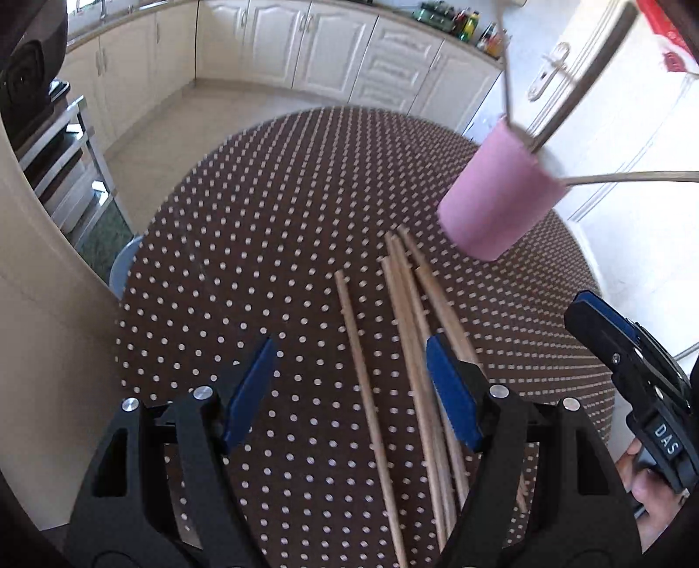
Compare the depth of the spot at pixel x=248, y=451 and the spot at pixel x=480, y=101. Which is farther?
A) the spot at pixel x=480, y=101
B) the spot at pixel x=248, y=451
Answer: A) the spot at pixel x=480, y=101
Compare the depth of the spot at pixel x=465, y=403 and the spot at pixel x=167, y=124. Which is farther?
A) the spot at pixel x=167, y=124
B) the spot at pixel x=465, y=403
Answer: A) the spot at pixel x=167, y=124
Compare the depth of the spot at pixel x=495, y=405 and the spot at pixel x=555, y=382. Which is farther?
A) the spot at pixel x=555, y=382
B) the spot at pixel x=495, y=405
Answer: A) the spot at pixel x=555, y=382
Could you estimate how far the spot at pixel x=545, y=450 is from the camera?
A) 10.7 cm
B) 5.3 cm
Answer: B) 5.3 cm
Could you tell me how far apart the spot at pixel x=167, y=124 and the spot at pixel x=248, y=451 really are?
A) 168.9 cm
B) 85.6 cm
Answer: A) 168.9 cm
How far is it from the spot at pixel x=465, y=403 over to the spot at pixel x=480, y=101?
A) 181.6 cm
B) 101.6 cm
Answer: A) 181.6 cm
